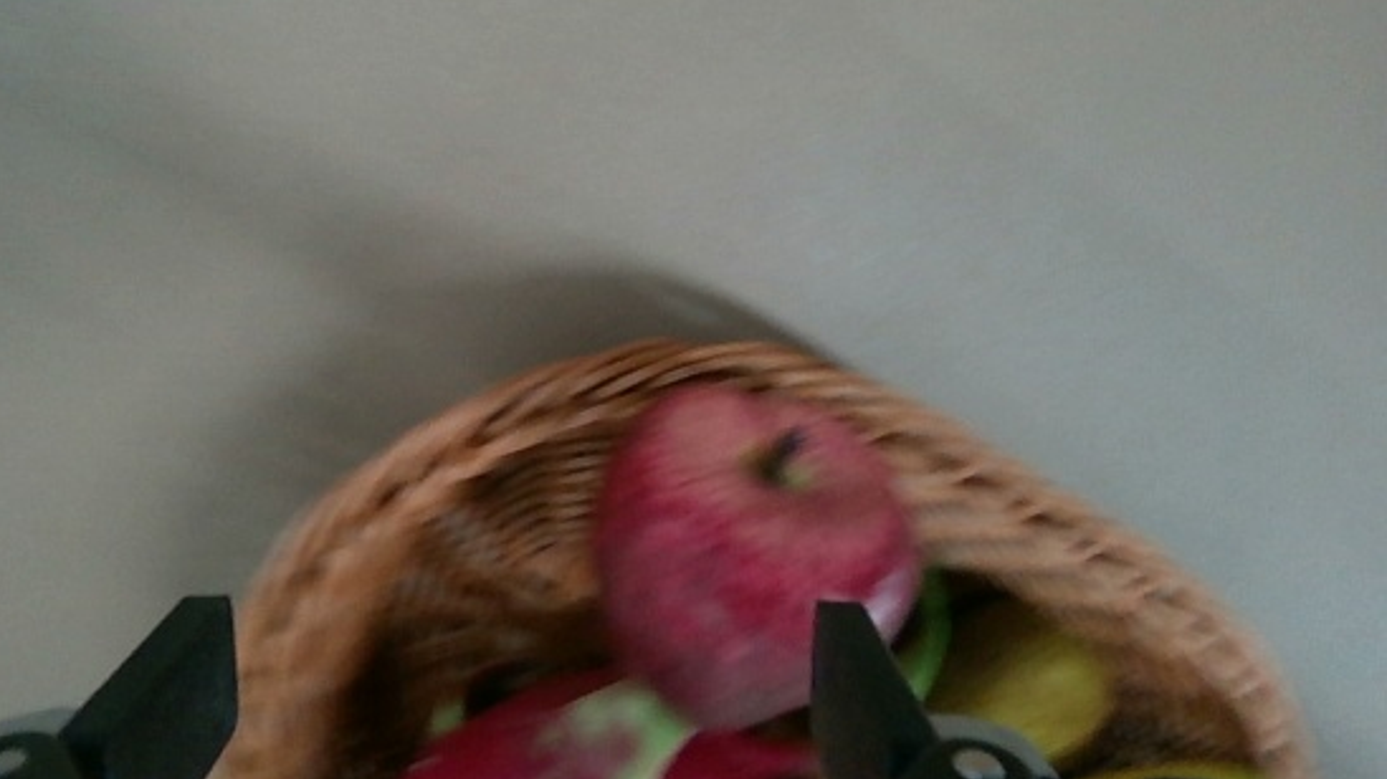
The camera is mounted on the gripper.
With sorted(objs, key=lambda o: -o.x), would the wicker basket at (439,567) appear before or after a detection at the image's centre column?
after
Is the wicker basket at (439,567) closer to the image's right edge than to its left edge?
no
